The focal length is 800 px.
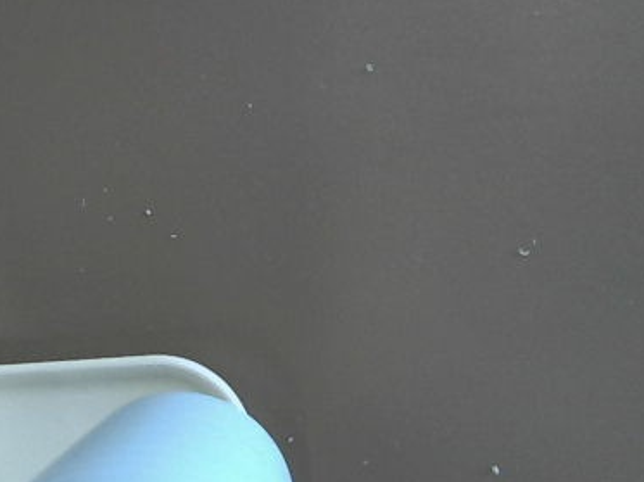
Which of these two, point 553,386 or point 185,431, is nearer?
point 185,431

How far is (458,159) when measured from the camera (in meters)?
0.29

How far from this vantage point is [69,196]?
0.956ft

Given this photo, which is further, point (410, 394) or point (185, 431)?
point (410, 394)

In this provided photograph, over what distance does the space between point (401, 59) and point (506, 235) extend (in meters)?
0.07

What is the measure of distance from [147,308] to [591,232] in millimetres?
159

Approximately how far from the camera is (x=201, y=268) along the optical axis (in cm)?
29.1

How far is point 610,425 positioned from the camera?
28.9 cm

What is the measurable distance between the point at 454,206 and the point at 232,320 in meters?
0.09

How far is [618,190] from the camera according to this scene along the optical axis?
0.28 metres

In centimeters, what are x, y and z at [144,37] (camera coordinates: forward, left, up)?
(28.8, 6.5, 7.5)

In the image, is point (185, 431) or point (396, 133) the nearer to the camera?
point (185, 431)

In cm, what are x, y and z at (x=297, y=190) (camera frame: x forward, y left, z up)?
(28.9, 0.9, 1.8)

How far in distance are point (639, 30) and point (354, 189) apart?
110mm

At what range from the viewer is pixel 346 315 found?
290mm

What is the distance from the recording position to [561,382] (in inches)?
11.37

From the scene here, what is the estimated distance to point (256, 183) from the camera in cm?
28.9

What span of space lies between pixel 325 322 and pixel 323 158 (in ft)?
0.19

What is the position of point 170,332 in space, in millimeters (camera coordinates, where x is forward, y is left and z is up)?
(293, 56, -34)

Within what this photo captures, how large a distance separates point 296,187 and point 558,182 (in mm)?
91

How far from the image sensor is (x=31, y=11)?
0.946ft
